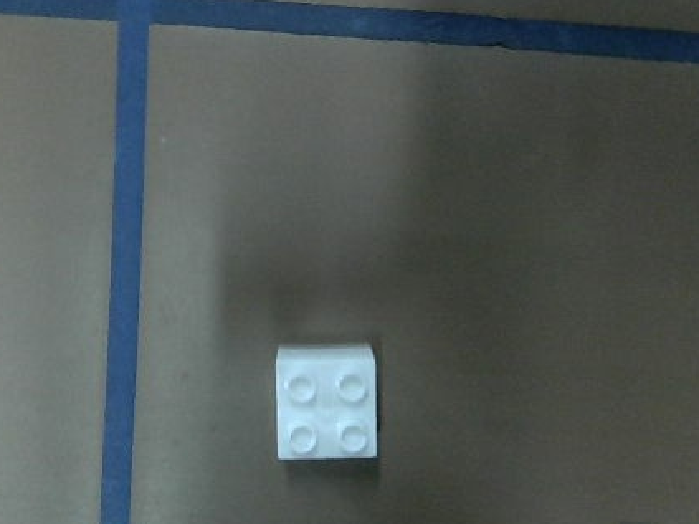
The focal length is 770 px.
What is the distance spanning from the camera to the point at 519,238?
0.259 m

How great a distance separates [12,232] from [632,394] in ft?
0.707

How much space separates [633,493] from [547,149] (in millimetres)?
122

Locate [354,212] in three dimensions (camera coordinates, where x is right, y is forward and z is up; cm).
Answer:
(0.2, 25.5, 1.7)

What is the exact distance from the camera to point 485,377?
10.34 inches

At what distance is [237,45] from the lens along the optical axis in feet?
0.816

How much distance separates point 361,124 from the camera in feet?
0.830

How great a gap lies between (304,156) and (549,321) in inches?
3.92

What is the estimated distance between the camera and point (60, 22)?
24.5 centimetres

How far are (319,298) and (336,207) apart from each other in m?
0.031

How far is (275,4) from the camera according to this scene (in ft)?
0.810

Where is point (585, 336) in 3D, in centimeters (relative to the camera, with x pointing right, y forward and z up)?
(8.0, 26.3, -2.5)

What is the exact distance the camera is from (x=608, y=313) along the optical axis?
0.263 metres

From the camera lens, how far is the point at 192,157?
25.1 cm

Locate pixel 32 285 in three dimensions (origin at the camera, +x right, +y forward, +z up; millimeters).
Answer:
(-105, 251, -8)

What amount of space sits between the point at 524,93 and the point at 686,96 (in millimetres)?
54

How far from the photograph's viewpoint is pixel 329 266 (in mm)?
257

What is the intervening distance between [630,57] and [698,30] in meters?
0.024
